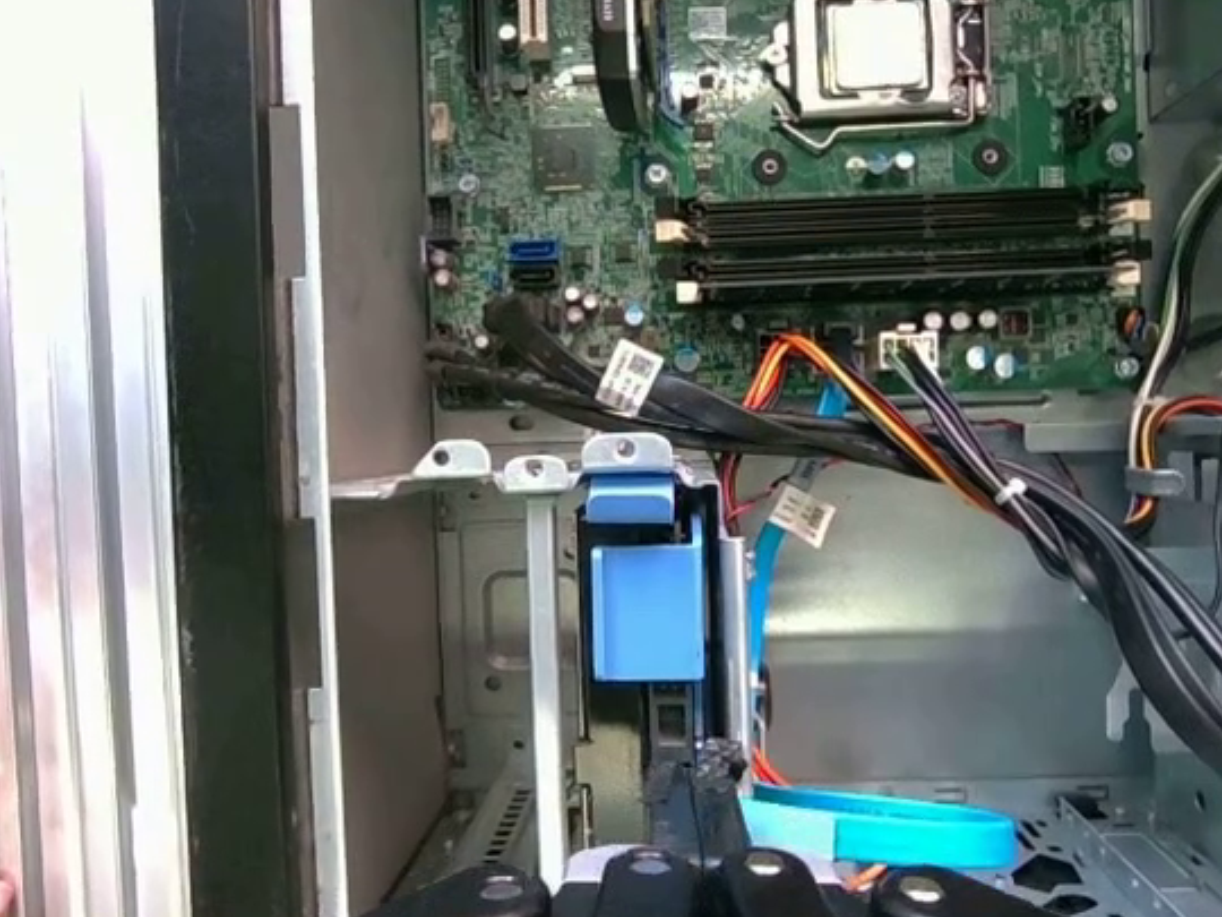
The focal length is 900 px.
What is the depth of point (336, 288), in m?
0.224
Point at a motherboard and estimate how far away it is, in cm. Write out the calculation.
Location: (732, 123)
Edge pixels: (426, 147), (1137, 147)
Size in pixels = 1137 − 426 = 711 px
Real size ≈ 24.4 cm
Depth = focal length × real size ÷ size in pixels = 900 × 24.4 ÷ 711 = 30.9 cm
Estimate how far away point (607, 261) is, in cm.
31.1
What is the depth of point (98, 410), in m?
0.339
